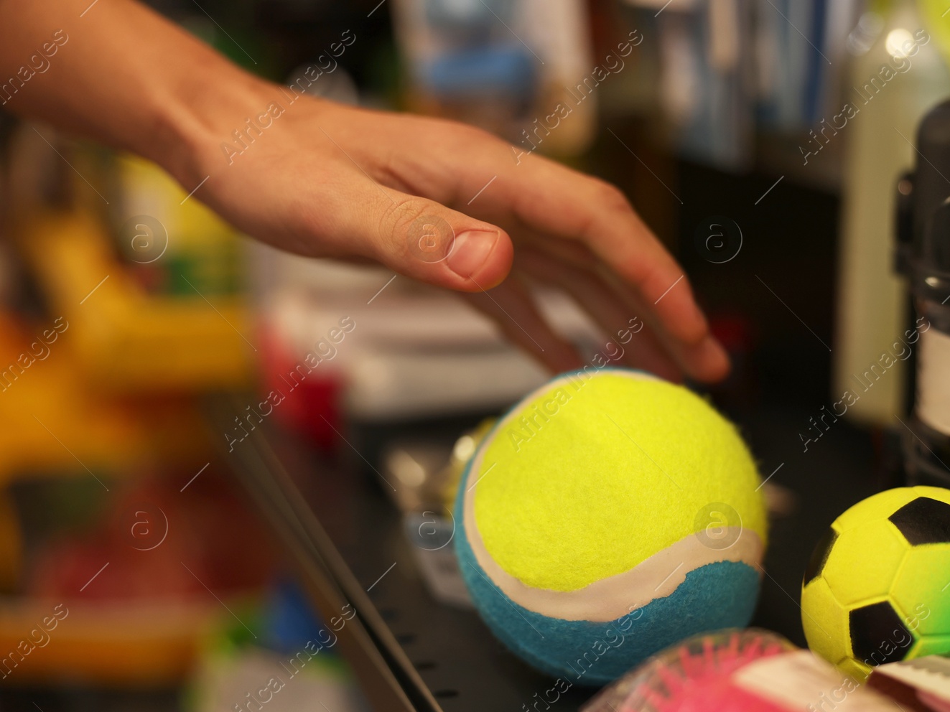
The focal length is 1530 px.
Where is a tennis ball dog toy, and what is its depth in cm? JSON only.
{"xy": [609, 522], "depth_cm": 43.1}
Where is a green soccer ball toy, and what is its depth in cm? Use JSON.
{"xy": [917, 581], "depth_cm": 41.8}
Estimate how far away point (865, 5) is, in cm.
64.3
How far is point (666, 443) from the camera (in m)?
0.443
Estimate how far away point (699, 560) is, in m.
0.437
